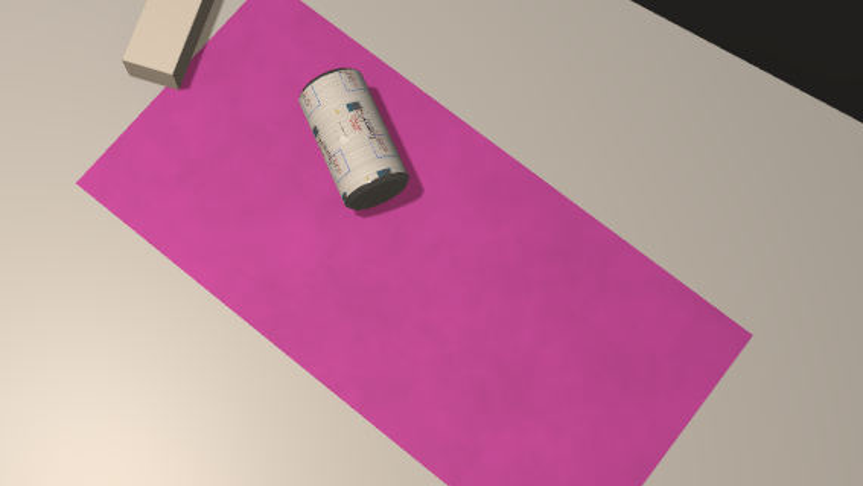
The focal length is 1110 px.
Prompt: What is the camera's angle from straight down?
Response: 17°

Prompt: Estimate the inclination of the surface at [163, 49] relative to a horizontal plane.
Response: 0°

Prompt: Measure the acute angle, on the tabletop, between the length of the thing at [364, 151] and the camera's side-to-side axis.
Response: 66°

